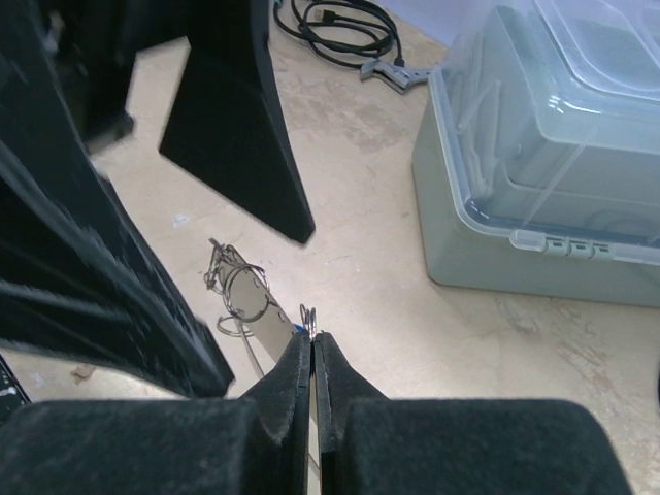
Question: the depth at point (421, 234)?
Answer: ~47.4 centimeters

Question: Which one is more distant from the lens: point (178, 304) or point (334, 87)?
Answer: Point (334, 87)

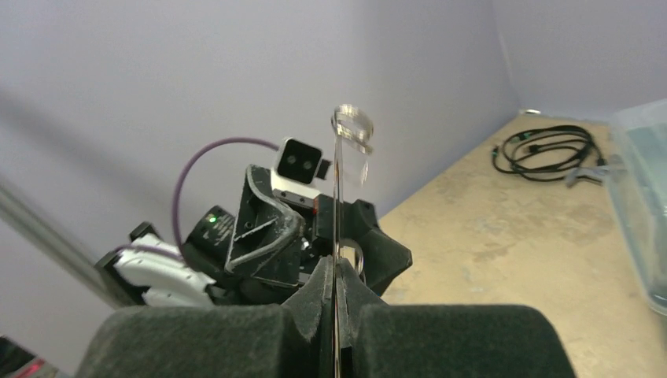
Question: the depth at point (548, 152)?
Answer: ~71.3 centimeters

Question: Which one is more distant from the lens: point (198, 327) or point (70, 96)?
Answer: Point (70, 96)

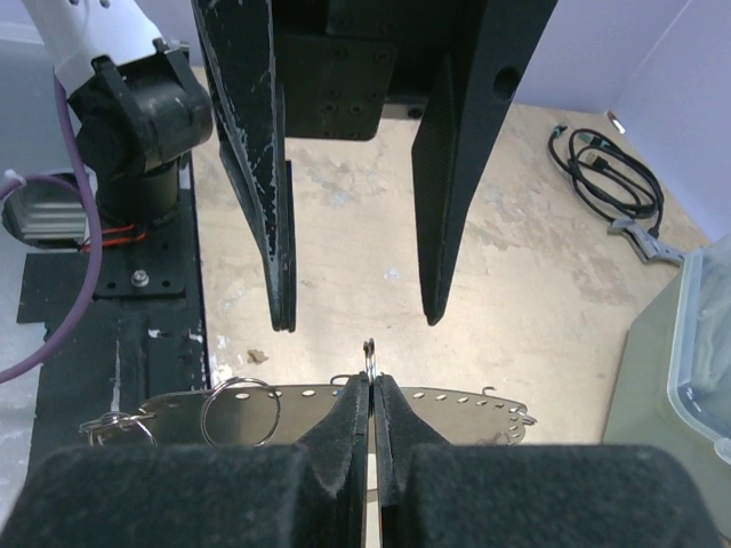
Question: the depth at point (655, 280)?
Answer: ~60.9 centimeters

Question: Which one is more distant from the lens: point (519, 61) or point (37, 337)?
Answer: Point (37, 337)

